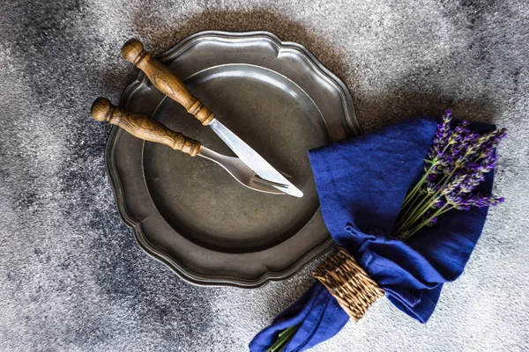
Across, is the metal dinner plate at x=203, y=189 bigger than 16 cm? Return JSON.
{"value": true}
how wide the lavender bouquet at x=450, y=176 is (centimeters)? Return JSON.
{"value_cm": 7.8}
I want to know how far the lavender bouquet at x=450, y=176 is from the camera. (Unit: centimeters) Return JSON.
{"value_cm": 41.9}
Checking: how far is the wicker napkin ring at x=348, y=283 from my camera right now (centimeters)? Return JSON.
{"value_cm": 42.4}
